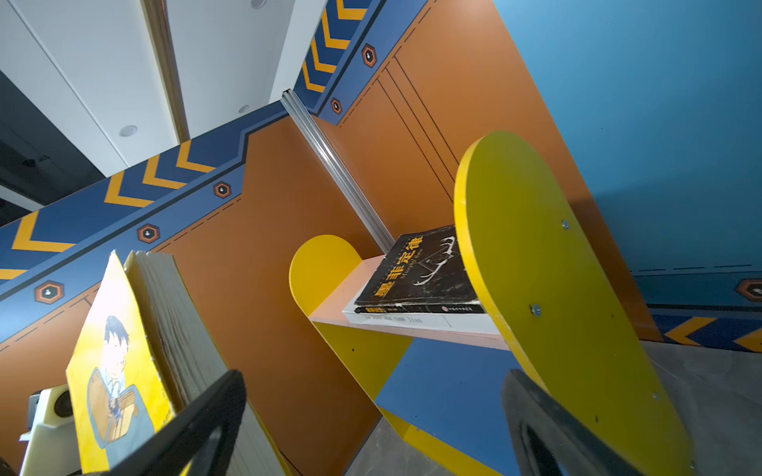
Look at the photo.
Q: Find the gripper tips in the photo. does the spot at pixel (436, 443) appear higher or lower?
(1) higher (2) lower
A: (2) lower
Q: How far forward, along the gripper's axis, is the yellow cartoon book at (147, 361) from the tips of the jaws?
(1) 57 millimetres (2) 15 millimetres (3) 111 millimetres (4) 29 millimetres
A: (1) 57 millimetres
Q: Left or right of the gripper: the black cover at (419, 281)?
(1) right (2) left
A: (1) right
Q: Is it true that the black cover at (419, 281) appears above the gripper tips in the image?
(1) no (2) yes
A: (2) yes
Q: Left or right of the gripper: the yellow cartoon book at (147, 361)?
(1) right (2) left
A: (2) left
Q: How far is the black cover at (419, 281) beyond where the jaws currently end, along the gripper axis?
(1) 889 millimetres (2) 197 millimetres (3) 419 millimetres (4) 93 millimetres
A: (2) 197 millimetres
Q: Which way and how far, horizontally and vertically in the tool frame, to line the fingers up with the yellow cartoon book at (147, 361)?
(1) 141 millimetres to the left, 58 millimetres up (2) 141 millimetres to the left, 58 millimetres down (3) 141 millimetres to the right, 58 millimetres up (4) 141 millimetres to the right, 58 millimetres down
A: (2) 141 millimetres to the left, 58 millimetres down
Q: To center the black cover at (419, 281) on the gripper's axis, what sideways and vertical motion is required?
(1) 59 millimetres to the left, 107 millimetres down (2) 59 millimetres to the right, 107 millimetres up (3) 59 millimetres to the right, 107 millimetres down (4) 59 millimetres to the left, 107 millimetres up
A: (3) 59 millimetres to the right, 107 millimetres down
